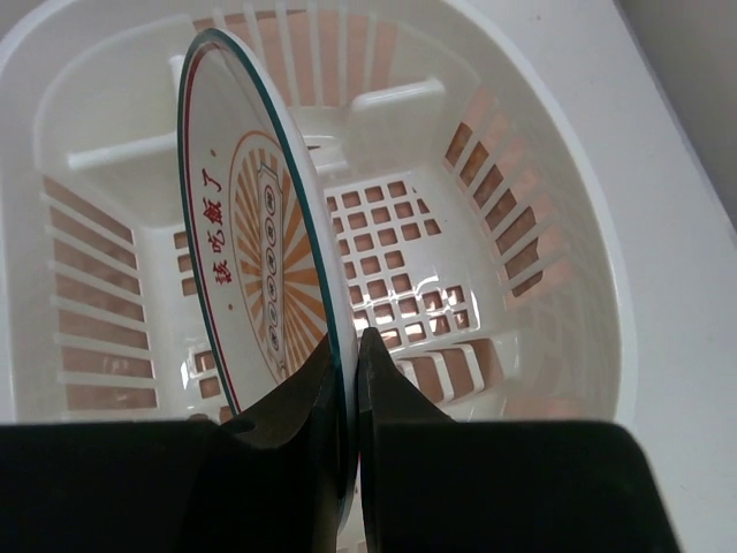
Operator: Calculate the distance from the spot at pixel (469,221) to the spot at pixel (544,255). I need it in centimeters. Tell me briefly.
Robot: Around 10.1 cm, point to point.
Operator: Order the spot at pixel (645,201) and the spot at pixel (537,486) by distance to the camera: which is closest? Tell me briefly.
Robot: The nearer one is the spot at pixel (537,486).
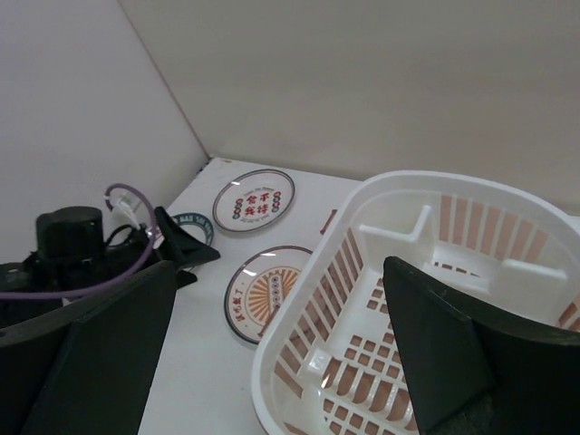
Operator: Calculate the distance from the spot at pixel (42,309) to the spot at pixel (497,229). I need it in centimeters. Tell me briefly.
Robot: Around 58.8 cm, point to point.
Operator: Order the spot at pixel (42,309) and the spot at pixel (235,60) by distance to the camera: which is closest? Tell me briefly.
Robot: The nearer one is the spot at pixel (42,309).
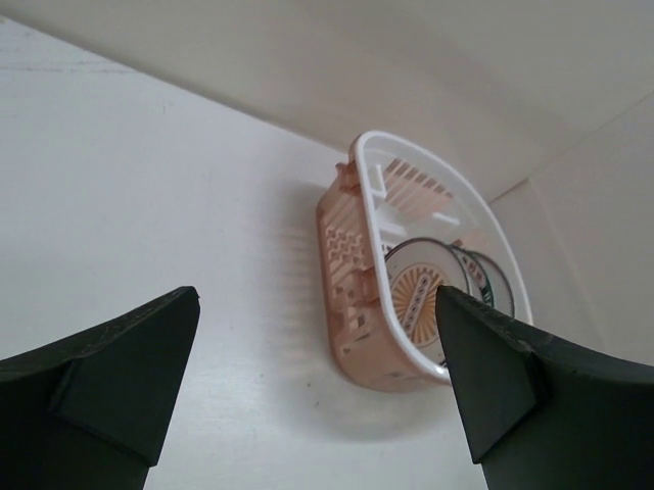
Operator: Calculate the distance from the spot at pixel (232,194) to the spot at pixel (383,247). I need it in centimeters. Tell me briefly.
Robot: Around 29.6 cm, point to point.
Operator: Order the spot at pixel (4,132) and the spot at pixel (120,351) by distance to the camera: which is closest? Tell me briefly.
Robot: The nearer one is the spot at pixel (120,351).
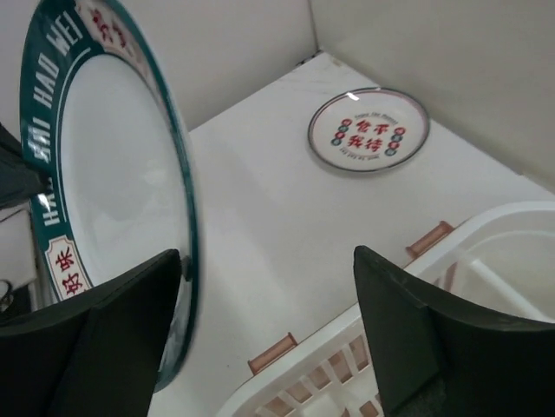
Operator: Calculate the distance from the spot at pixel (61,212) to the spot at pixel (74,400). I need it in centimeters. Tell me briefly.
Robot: Around 19.6 cm, point to point.
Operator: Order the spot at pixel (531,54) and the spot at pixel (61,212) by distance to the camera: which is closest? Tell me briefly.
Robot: The nearer one is the spot at pixel (61,212).
